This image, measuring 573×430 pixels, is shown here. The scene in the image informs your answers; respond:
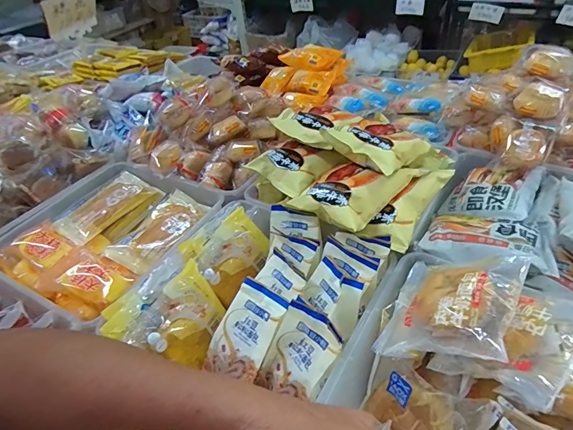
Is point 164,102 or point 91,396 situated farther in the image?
point 164,102

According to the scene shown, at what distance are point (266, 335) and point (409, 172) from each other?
299 mm

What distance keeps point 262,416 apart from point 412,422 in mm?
267

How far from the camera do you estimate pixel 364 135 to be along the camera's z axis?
50.3 centimetres

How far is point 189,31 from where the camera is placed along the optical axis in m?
2.506

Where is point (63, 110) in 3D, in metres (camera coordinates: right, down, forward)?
(-0.384, -0.180, 0.649)

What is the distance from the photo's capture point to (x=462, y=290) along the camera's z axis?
36.0 cm

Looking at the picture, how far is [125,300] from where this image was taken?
17.24 inches

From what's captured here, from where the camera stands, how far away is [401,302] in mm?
423

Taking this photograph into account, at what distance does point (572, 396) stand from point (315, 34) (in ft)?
5.342

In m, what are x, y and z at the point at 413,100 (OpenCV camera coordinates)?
(0.254, -0.229, 0.723)

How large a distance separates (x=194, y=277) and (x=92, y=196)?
0.873 ft

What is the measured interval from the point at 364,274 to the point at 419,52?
1.475 m

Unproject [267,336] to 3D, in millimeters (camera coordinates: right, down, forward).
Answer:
(-21, 140, 422)

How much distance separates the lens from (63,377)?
0.223m

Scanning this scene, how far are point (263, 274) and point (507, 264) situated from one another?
0.961ft

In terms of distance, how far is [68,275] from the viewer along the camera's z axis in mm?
471

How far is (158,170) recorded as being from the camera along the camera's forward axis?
0.628 meters

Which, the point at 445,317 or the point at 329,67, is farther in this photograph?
the point at 329,67

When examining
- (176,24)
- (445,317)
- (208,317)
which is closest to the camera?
(445,317)

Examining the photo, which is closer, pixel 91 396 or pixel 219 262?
pixel 91 396

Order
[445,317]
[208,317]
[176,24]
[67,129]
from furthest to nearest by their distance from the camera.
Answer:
[176,24], [67,129], [208,317], [445,317]

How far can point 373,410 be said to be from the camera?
0.424m
